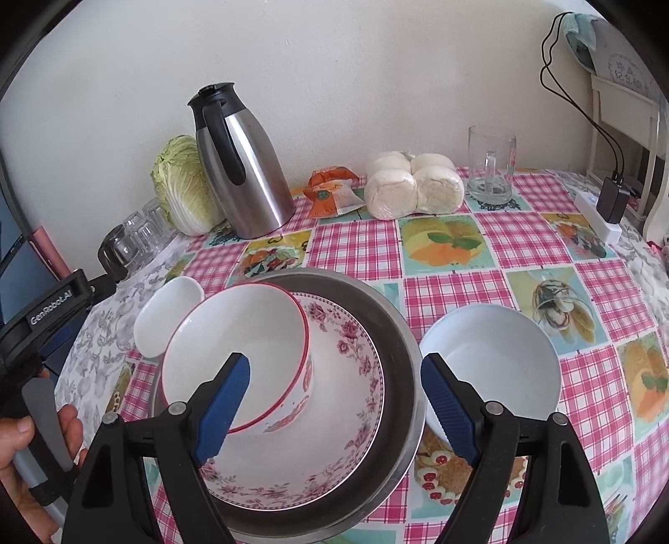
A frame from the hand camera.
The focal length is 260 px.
- Which of the two, the surface at (484, 263) or the surface at (400, 358), is further from the camera?
a: the surface at (400, 358) b: the surface at (484, 263)
- b: the surface at (484, 263)
- Need depth of the surface at (158, 212) from the camera.
a: 0.285m b: 0.100m c: 0.169m d: 0.482m
- d: 0.482m
- How much farther than the surface at (378, 490) is the surface at (132, 209) from the camera?
a: 0.501m b: 0.801m
- a: 0.501m
